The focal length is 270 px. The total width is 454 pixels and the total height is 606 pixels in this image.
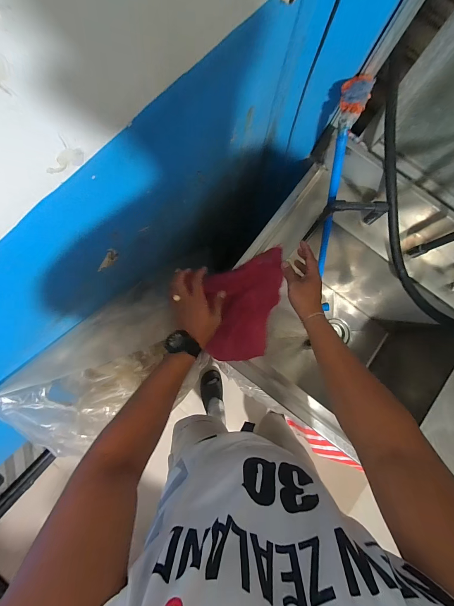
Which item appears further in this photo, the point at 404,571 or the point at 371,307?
the point at 371,307

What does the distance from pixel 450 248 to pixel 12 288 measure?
101.5 centimetres

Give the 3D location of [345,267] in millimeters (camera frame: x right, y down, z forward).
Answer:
(445, -131, 1026)

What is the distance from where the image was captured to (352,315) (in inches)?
43.00

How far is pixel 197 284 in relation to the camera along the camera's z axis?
1.814 feet

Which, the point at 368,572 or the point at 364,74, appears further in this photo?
the point at 364,74

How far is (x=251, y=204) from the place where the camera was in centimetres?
105.9

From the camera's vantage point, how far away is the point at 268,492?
36.5 cm

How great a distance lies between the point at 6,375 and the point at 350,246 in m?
1.028

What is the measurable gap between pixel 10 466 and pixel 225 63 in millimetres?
1761

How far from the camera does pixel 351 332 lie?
108.7 centimetres

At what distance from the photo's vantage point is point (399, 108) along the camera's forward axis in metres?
0.655

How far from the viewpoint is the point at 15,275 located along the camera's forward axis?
0.370 metres

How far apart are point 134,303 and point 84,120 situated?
47.2cm

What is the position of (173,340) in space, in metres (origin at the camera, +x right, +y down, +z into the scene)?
(-0.105, 0.074, 0.531)

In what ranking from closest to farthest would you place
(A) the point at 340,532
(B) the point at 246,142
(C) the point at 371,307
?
1. (A) the point at 340,532
2. (B) the point at 246,142
3. (C) the point at 371,307

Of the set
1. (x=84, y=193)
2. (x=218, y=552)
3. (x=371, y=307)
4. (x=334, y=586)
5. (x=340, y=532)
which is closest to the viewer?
(x=334, y=586)

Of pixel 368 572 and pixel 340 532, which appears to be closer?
pixel 368 572

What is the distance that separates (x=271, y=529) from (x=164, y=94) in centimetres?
55.1

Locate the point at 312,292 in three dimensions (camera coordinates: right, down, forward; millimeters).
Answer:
(170, -21, 542)

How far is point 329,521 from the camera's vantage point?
0.301m

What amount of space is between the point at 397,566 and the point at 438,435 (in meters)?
0.566

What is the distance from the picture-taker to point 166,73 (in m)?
0.340
